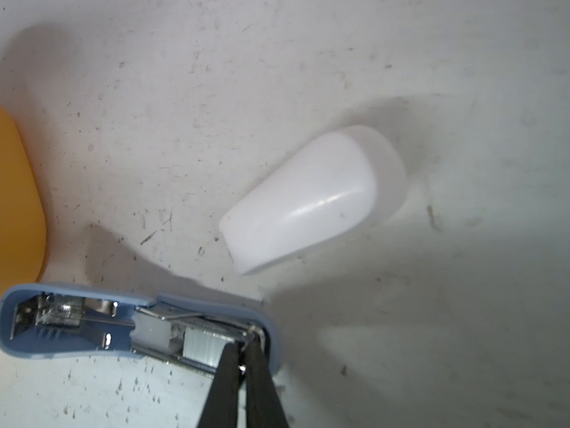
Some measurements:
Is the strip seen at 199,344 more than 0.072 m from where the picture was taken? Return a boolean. True
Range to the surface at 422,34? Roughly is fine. ~0.10 m.
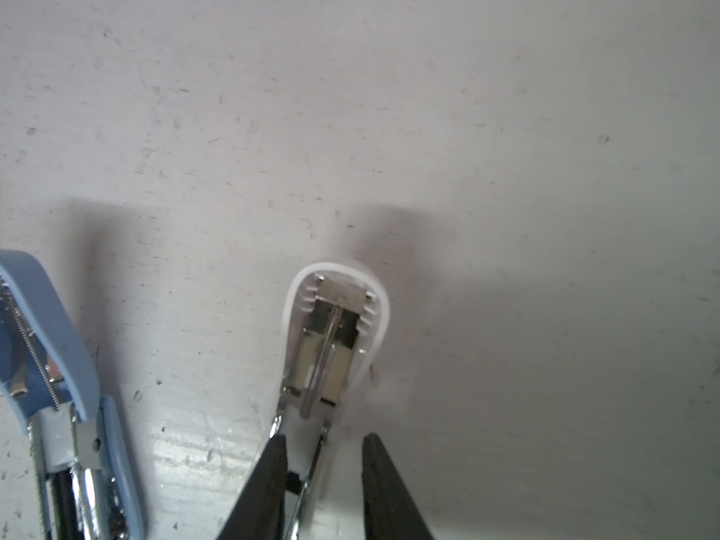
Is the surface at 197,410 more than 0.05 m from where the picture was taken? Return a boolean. True
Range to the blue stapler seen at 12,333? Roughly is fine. ~0.09 m.
